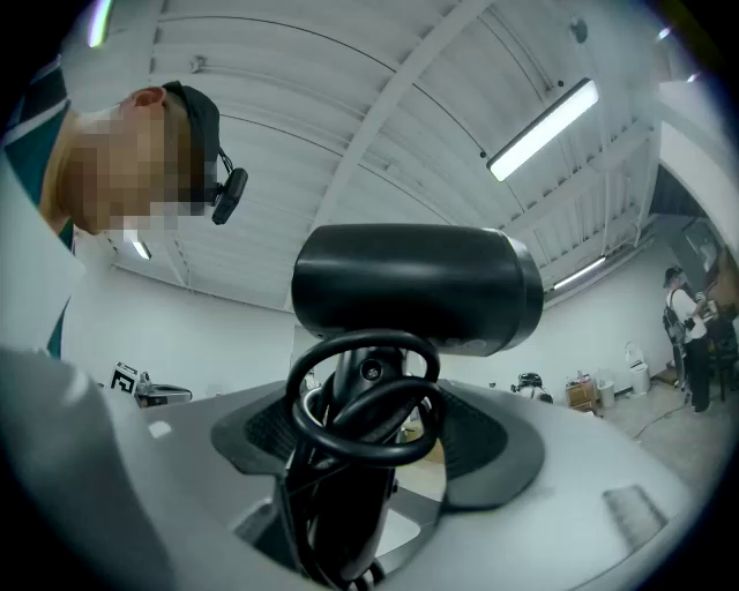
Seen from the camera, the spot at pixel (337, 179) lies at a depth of 116cm.
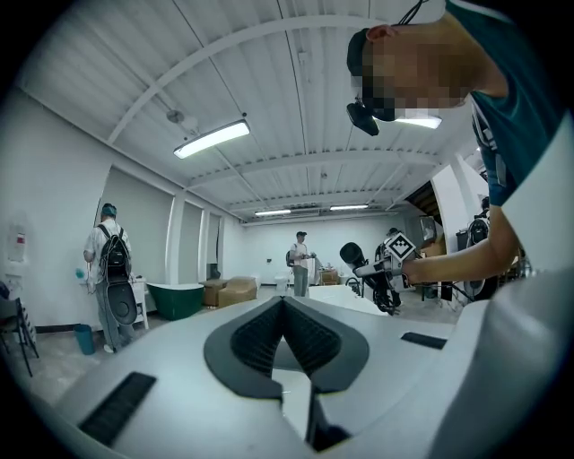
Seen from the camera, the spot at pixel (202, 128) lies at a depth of 148cm.
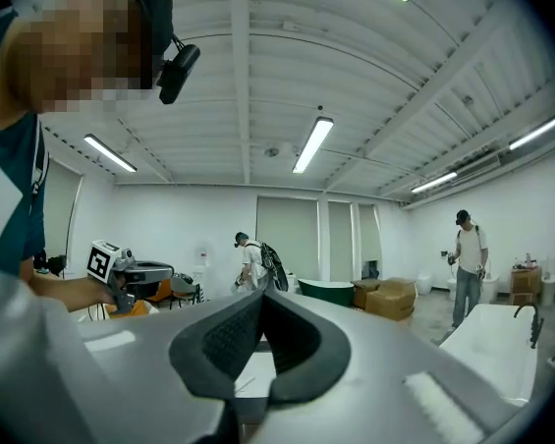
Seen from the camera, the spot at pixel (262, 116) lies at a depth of 161cm.
